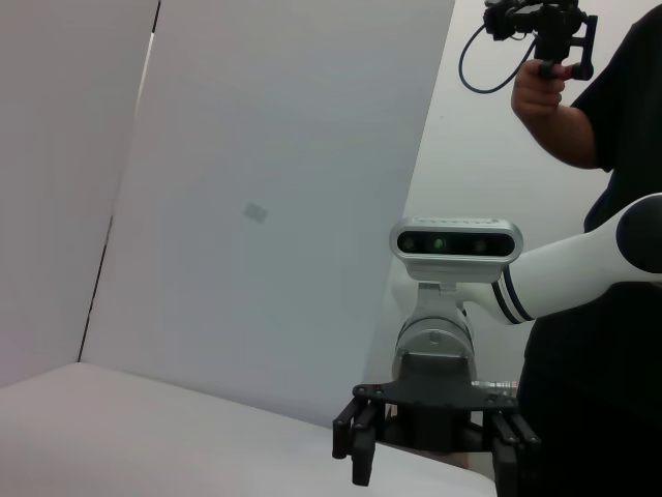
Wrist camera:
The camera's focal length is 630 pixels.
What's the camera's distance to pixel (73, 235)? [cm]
85.1 centimeters

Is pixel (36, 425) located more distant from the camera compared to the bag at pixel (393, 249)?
I can't see the bag here.

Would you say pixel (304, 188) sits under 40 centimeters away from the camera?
nope

